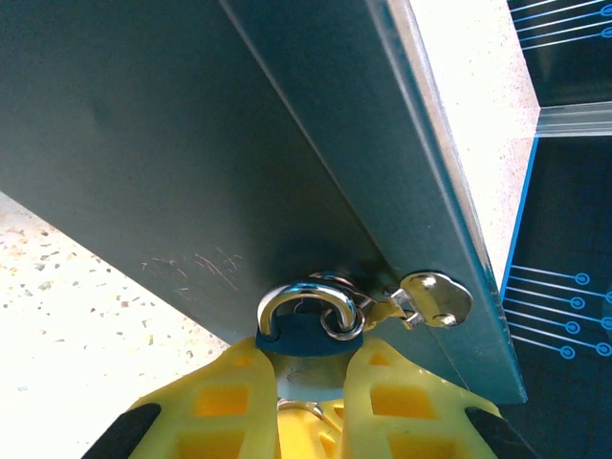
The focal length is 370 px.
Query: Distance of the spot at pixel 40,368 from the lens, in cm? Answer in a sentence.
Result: The estimated depth of the spot at pixel 40,368 from the camera is 12.9 cm.
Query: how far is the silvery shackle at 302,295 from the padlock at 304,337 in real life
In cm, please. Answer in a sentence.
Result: Taking depth into account, the padlock at 304,337 and the silvery shackle at 302,295 are 1.4 cm apart.
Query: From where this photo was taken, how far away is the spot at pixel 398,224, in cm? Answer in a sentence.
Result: The range from the camera to the spot at pixel 398,224 is 6.4 cm.
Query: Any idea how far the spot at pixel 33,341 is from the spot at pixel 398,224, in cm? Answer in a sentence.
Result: The distance from the spot at pixel 33,341 to the spot at pixel 398,224 is 13.2 cm.
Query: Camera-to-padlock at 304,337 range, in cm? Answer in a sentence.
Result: The z-distance from the camera to the padlock at 304,337 is 8.4 cm.
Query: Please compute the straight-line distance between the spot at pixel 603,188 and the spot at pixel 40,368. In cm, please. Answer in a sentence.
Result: The spot at pixel 603,188 and the spot at pixel 40,368 are 71.4 cm apart.
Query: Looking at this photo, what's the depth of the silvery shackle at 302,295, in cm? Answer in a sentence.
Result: From the viewpoint of this photo, the silvery shackle at 302,295 is 7.6 cm away.
